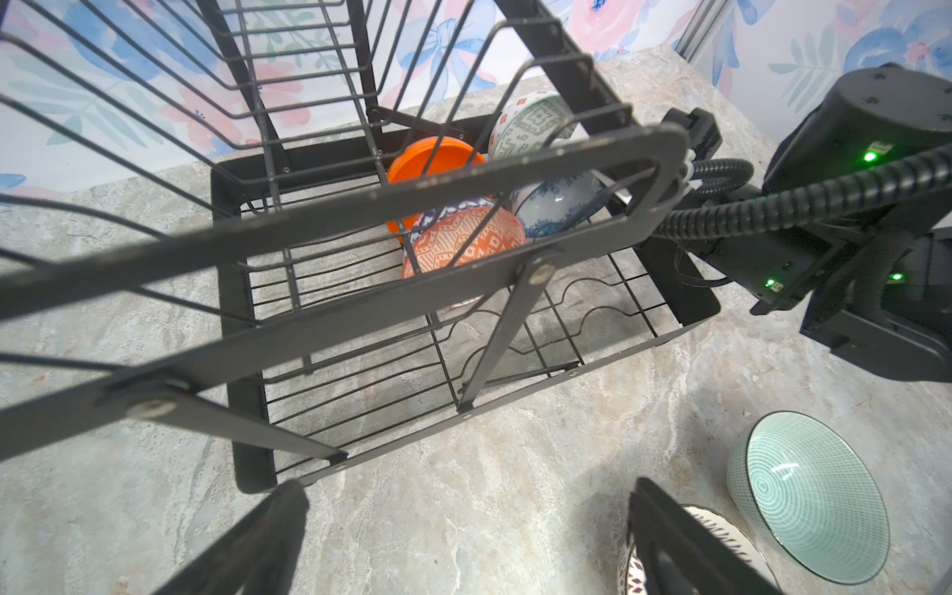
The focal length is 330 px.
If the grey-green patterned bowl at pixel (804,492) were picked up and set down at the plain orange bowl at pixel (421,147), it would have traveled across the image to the left.
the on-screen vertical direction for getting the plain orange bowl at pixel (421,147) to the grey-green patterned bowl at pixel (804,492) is down
